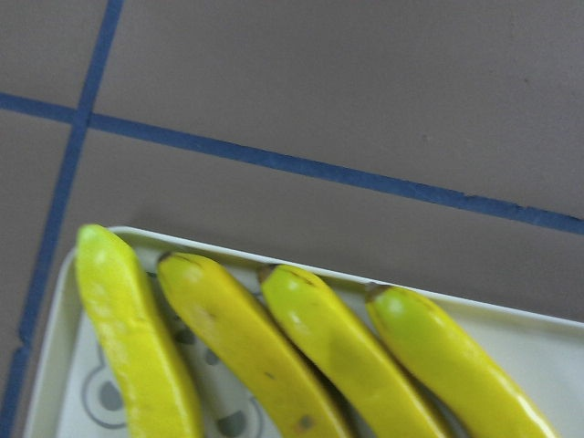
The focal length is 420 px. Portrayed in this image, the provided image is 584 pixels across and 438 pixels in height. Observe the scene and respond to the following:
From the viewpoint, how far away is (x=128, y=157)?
0.841ft

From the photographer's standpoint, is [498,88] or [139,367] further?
[498,88]

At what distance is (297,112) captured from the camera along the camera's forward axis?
25.6 cm

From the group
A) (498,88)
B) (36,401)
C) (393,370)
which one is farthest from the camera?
(498,88)

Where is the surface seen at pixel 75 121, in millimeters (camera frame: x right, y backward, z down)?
(-133, -260, -61)

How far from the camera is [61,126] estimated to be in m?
0.26

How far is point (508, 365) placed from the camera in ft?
0.76

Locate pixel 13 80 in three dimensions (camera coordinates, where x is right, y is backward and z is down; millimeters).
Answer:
(-175, -265, -88)

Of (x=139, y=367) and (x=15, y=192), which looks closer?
(x=139, y=367)

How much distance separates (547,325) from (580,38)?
0.17m

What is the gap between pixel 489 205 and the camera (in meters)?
0.25

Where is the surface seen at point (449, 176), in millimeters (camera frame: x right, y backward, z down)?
(92, -249, -26)

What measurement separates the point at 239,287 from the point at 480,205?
14.6 cm

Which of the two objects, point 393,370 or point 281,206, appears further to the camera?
point 281,206

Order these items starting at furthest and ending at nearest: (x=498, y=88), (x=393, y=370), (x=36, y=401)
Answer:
(x=498, y=88), (x=36, y=401), (x=393, y=370)

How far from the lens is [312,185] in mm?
251

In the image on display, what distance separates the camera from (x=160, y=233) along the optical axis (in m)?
0.25

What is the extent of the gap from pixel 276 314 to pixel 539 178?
0.17 meters

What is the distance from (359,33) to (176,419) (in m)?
0.24

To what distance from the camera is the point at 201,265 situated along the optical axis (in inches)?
8.42

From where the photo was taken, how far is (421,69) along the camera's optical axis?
0.845 feet

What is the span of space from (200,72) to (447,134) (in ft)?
0.51

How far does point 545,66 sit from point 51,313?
327 mm
